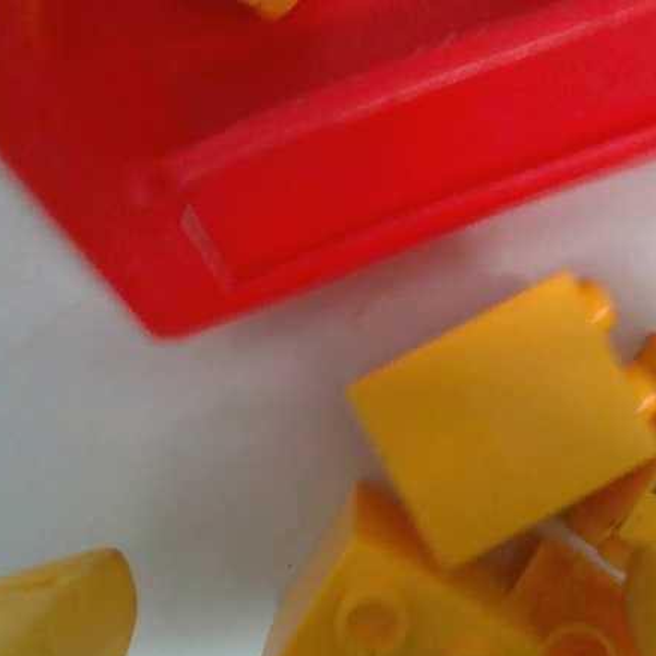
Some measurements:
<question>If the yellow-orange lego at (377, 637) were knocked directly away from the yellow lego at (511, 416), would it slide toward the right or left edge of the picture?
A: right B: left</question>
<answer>B</answer>
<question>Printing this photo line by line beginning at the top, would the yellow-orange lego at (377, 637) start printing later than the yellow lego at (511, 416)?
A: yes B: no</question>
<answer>A</answer>
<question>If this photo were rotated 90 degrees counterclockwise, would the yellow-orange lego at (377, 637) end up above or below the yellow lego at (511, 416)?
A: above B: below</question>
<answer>B</answer>
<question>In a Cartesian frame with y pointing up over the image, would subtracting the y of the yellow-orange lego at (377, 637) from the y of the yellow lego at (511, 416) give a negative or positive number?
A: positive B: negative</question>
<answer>A</answer>
